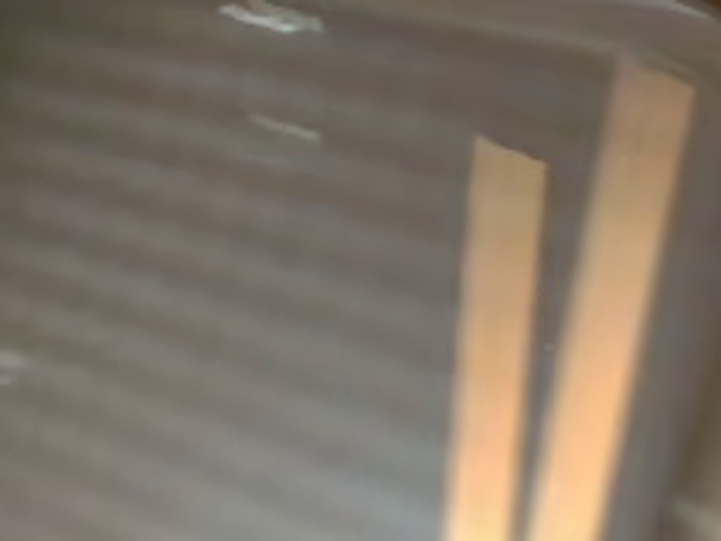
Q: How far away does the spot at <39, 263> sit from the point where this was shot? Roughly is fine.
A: 37 cm.
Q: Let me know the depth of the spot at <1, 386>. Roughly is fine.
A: 37 cm.
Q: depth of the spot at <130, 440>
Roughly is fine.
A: 35 cm.
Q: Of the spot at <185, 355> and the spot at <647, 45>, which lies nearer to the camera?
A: The spot at <647, 45>.
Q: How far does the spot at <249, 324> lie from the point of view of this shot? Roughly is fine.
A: 33 cm.
